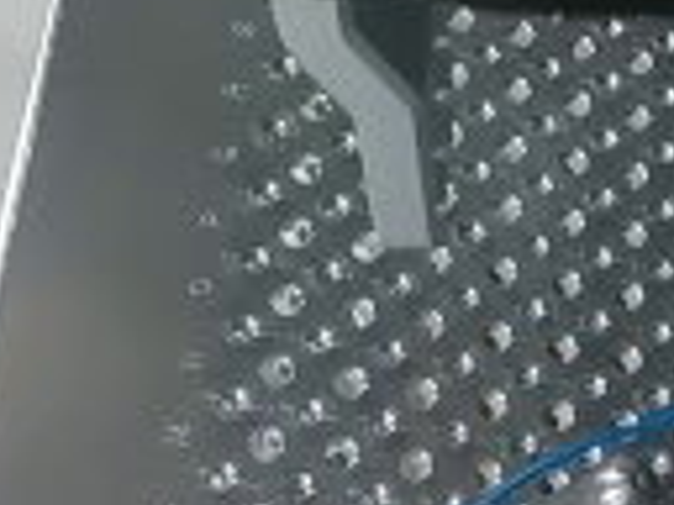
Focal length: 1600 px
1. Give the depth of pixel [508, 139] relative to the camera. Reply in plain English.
Pixel [508, 139] has a depth from the camera of 47.7cm.
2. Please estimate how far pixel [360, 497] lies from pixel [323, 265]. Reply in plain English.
Straight-line distance, pixel [360, 497] to pixel [323, 265]: 6.4cm.
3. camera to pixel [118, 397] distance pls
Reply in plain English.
The depth of pixel [118, 397] is 42.2cm.
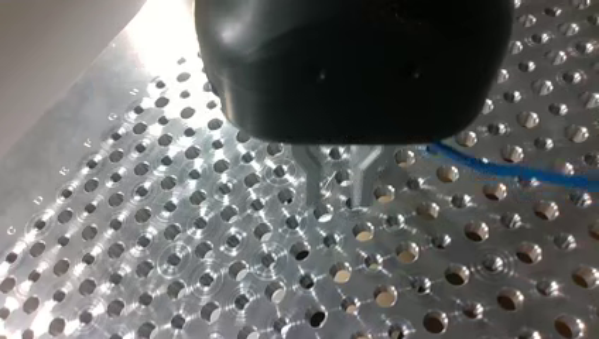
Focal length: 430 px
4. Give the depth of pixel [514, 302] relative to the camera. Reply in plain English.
Pixel [514, 302] has a depth from the camera of 15.6cm.
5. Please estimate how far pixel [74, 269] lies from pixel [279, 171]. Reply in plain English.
Straight-line distance, pixel [74, 269] to pixel [279, 171]: 10.5cm.
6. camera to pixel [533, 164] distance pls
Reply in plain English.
The depth of pixel [533, 164] is 17.9cm.
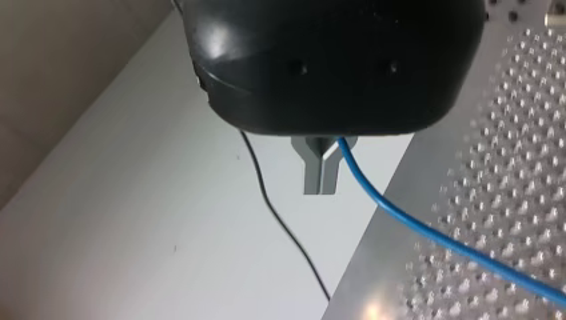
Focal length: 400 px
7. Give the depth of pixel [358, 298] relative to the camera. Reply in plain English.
Pixel [358, 298] has a depth from the camera of 33.6cm.
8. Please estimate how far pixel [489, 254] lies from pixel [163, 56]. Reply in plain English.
Straight-line distance, pixel [489, 254] to pixel [163, 56]: 207.8cm.
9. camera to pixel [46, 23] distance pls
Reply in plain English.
The depth of pixel [46, 23] is 188.6cm.
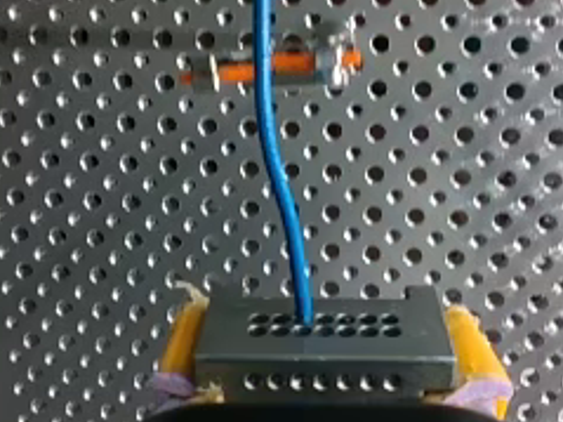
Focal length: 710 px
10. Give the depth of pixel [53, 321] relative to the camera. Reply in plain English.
Pixel [53, 321] has a depth from the camera of 37.5cm.
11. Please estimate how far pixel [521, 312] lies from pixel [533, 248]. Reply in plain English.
Straight-line distance, pixel [521, 312] to pixel [533, 248]: 3.2cm.
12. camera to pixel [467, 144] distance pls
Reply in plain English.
The depth of pixel [467, 144] is 31.3cm.
